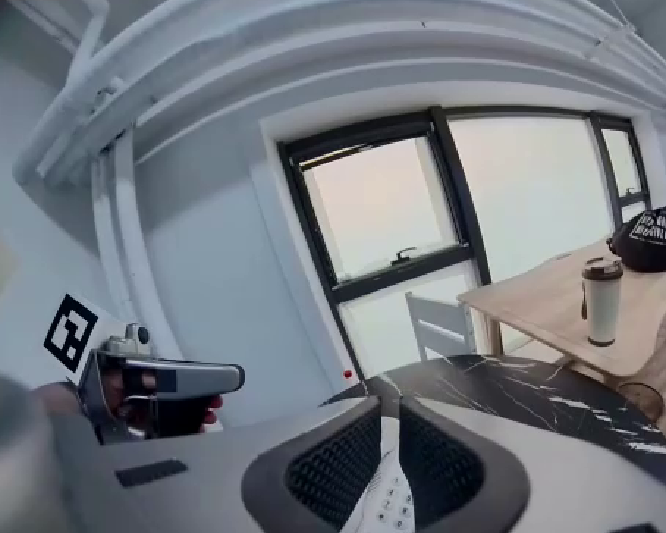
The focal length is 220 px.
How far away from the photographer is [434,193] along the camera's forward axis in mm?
1223

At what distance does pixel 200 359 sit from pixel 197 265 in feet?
1.504

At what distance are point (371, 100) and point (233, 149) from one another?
69.2 centimetres

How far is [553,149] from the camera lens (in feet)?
3.568

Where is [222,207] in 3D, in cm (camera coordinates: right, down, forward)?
(-49.9, -26.4, 98.8)

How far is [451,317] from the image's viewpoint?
0.603 metres

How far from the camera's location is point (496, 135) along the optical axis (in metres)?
1.147

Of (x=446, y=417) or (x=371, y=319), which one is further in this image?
(x=371, y=319)

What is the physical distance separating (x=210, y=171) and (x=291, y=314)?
75.7cm

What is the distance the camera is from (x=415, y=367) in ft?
1.875

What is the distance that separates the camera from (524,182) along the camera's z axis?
1131 mm

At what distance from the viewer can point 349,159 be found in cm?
125.8

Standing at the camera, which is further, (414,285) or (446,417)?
(414,285)

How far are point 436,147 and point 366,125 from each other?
43.1 centimetres

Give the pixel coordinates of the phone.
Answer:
[385, 505]

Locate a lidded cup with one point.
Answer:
(597, 303)

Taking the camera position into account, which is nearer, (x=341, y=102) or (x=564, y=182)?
(x=341, y=102)

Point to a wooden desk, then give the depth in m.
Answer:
(565, 306), 0.429 m

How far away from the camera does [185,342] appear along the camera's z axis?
1.033 m

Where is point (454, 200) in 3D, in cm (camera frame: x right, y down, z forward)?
(69.1, -40.9, 116.2)
